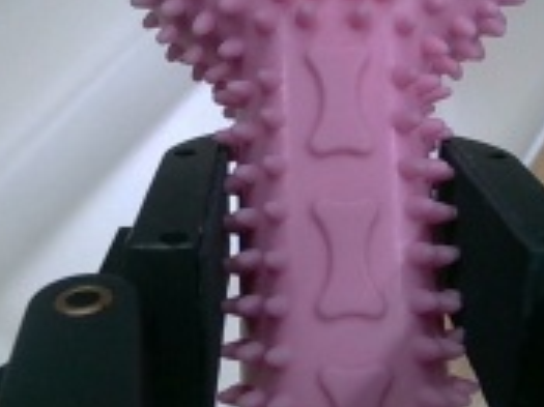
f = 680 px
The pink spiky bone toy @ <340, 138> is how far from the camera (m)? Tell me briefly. About 0.086 m.
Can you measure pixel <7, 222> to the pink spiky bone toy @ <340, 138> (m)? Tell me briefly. Roughly 0.239 m in a straight line.
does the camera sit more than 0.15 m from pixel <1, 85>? Yes
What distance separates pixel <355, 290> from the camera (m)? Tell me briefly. Maybe 0.081 m.
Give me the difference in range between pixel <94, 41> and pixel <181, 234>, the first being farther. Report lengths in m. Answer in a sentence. That's about 0.226 m.
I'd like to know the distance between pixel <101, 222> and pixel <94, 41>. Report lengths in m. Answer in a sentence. It comes to 0.082 m.
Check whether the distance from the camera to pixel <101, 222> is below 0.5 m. Yes
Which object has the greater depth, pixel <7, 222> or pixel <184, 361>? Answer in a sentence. Pixel <7, 222> is farther.
